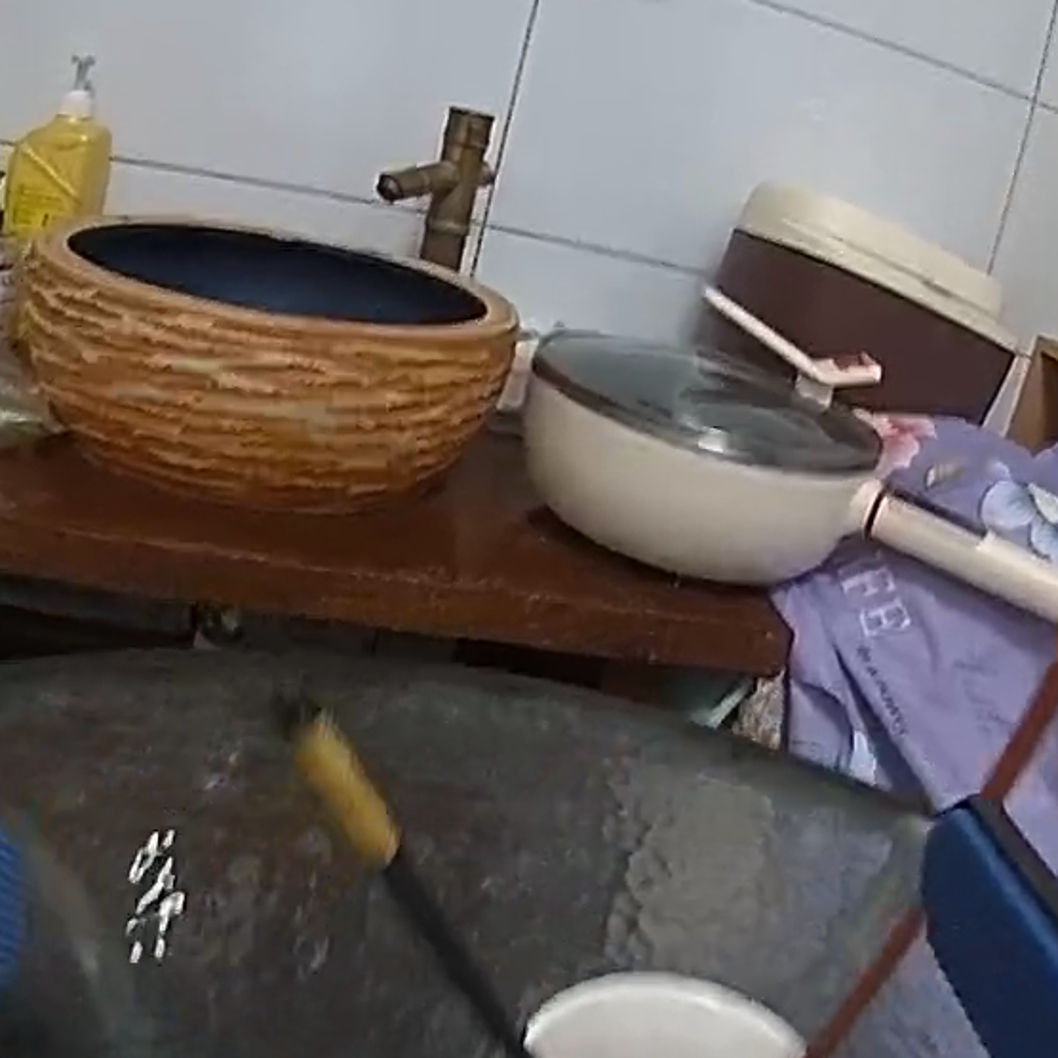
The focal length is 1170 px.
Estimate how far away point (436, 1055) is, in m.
0.386
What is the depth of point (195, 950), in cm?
40.9
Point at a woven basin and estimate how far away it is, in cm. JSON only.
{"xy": [240, 364], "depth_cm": 73.5}
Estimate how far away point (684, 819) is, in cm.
56.9
